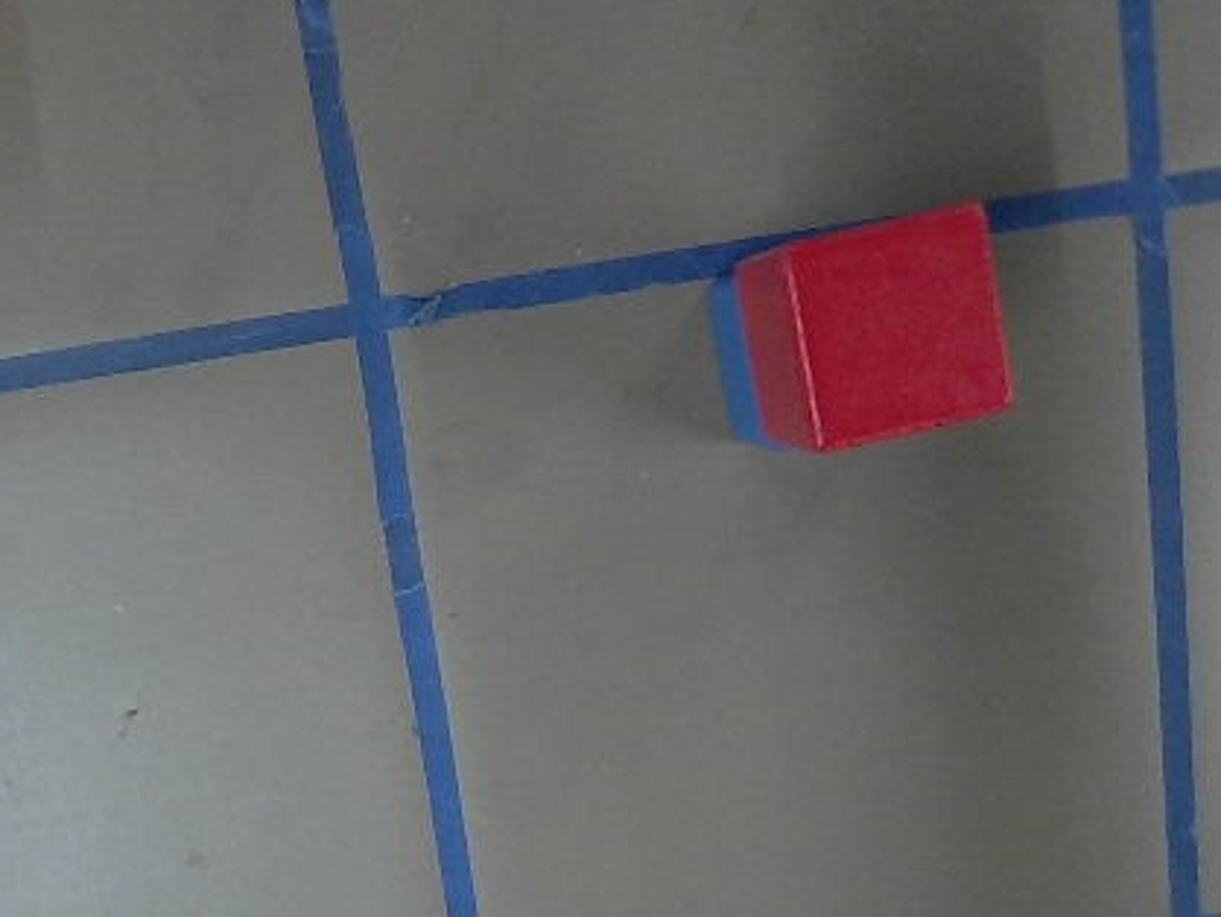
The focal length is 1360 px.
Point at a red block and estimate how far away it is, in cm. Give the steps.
Pixel: (874, 325)
Edges: (840, 233), (886, 438)
Apparent span = √((886 - 840)² + (438 - 233)²) = 210 px
Physical span ≈ 5.0 cm
Depth = focal length × physical span / apparent span = 1360 × 5.0 / 210 = 32.4 cm
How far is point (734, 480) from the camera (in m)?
0.42
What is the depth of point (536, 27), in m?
0.40
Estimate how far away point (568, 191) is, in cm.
40.4
